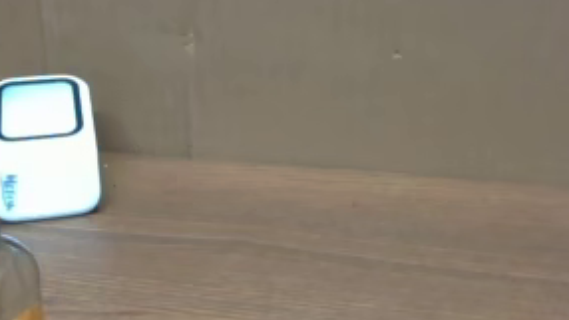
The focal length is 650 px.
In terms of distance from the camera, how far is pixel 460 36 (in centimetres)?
57.6

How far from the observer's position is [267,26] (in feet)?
1.954

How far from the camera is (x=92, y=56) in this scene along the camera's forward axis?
0.631 metres

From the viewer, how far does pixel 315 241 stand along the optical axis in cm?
50.9

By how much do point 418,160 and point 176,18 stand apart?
26.6 cm

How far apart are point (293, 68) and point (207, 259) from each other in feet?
0.707

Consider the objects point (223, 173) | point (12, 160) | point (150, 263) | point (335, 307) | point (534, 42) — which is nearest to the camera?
point (335, 307)

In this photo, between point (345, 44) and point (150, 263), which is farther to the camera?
point (345, 44)

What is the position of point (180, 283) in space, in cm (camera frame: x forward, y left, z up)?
(44.9, 7.4, -8.7)

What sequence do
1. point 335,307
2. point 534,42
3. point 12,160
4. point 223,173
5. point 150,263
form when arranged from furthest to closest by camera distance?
point 223,173
point 534,42
point 12,160
point 150,263
point 335,307

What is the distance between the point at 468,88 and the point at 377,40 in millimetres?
93

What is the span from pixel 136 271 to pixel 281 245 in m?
0.113

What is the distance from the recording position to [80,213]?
53.2cm

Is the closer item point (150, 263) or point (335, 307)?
point (335, 307)

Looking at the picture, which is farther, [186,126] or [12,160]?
[186,126]

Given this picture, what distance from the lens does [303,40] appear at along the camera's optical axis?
1.957ft

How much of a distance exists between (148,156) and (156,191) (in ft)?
0.291

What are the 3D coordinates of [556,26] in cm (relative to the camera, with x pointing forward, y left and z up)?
(56.3, -23.0, 11.3)

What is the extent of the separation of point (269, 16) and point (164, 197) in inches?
7.47

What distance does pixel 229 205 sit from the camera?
1.833 feet

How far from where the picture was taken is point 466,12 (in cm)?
56.8

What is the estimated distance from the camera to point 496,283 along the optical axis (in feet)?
1.522

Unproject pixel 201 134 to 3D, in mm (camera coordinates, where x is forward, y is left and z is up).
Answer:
(648, 84, 26)
